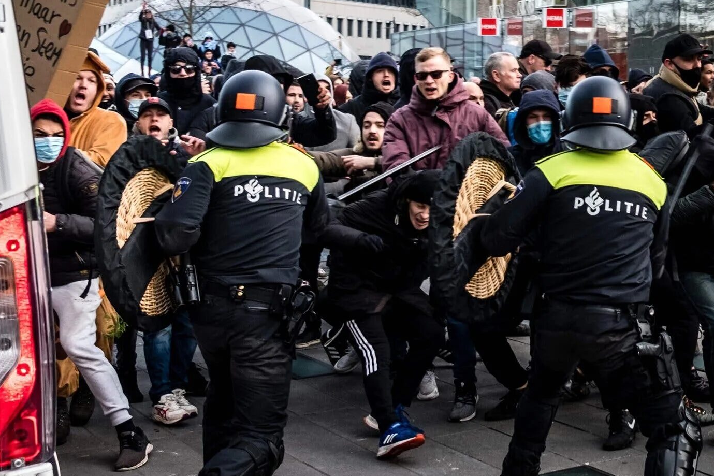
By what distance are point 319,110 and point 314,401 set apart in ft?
7.65

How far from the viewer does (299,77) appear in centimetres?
888

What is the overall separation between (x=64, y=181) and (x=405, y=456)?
232cm

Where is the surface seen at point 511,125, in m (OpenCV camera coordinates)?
(0.99, -0.72, 7.44)

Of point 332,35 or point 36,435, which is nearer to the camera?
point 36,435

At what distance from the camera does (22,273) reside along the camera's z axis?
2.81 m

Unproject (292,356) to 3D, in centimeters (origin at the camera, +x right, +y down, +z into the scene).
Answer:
(-28, 51, 501)

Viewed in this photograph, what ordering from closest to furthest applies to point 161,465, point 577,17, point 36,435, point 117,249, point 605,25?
1. point 36,435
2. point 117,249
3. point 161,465
4. point 577,17
5. point 605,25

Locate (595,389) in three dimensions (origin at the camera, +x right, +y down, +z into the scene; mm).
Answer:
(1565, 994, 7614)

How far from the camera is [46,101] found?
5794 millimetres

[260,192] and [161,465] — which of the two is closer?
[260,192]

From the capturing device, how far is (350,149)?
821 cm

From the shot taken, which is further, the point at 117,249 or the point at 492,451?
the point at 492,451

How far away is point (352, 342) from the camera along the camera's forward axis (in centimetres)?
649

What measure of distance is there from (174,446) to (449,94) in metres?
2.64

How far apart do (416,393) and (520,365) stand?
0.96m

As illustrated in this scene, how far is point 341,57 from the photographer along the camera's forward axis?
50.1 metres

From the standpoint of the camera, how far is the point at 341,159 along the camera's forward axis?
749 centimetres

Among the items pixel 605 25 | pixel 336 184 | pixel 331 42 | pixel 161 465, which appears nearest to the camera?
pixel 161 465

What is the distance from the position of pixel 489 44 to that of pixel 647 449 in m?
28.2

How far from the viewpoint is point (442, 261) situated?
5.25 m

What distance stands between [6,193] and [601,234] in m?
2.70

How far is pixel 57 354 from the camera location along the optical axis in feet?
21.4
